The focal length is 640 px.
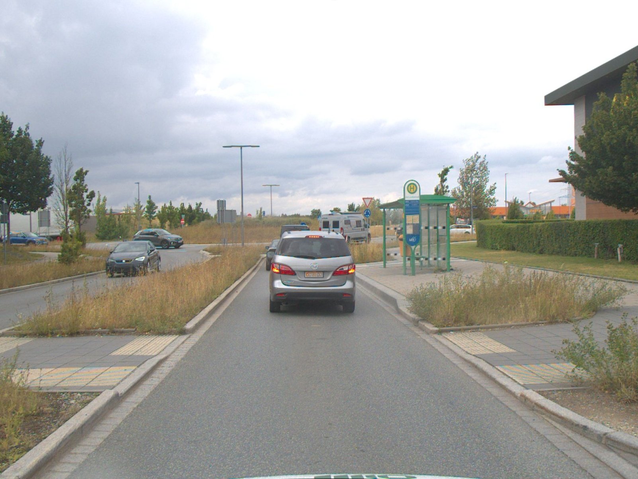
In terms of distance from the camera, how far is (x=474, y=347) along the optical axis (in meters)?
8.77

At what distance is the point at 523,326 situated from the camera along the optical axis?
397 inches

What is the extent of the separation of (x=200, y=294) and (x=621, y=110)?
15328 millimetres

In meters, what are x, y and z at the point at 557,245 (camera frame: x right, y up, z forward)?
(10.43, -0.26, 27.97)

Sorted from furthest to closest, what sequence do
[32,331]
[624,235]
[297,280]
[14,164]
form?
1. [14,164]
2. [624,235]
3. [297,280]
4. [32,331]

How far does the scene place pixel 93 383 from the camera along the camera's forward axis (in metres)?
6.54

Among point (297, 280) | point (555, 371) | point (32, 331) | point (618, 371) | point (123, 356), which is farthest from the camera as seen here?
point (297, 280)

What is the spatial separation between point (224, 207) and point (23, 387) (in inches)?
1589

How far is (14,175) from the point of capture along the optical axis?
133ft

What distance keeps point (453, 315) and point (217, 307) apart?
5.15 meters

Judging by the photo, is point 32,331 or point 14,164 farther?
point 14,164

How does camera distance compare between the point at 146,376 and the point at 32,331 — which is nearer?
the point at 146,376

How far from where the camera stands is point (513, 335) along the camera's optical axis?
31.0 ft

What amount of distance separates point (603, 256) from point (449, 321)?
1592cm

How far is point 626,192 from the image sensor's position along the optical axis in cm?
2132

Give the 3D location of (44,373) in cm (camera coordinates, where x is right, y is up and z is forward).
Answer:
(-297, -137, 703)

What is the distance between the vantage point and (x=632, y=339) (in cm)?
633

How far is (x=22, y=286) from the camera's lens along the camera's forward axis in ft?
72.2

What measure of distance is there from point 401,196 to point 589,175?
7843 millimetres

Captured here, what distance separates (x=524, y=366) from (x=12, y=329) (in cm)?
776

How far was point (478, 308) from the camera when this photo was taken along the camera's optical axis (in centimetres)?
1085

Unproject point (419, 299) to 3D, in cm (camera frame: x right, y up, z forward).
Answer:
(174, -99, 1117)

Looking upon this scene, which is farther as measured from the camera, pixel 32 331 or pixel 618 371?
pixel 32 331
